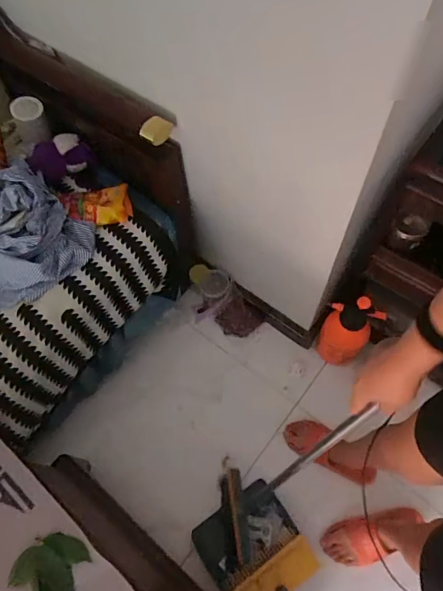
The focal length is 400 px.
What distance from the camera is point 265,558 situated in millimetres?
1027

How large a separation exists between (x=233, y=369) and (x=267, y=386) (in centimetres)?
14.9

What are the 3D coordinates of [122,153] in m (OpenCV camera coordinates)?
(-0.244, -0.353, 1.000)

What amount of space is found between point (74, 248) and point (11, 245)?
14.0 cm

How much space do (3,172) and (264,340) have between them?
0.905 meters

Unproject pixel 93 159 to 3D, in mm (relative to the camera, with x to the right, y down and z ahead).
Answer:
(-345, -366, 1085)

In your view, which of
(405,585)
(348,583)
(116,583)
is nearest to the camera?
(116,583)

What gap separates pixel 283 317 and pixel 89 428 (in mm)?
703

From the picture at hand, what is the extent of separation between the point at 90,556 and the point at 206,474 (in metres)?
0.623

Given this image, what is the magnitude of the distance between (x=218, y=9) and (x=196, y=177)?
482mm

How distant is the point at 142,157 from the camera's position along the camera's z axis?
1.002m

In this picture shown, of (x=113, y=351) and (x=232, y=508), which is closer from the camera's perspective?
(x=232, y=508)

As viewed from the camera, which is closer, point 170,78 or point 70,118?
point 170,78

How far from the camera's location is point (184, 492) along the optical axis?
119.7 centimetres

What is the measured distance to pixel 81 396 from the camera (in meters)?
1.222

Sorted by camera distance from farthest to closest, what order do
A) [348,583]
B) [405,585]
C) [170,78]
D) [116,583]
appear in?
[348,583] → [405,585] → [170,78] → [116,583]

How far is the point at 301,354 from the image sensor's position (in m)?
1.351

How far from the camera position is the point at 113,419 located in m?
1.242

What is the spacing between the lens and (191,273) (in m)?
1.409

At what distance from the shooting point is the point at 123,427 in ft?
4.092

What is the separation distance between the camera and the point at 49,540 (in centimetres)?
66.6

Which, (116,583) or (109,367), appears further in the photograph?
(109,367)

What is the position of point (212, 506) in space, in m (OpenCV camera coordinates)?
(-0.026, 0.616, 1.180)
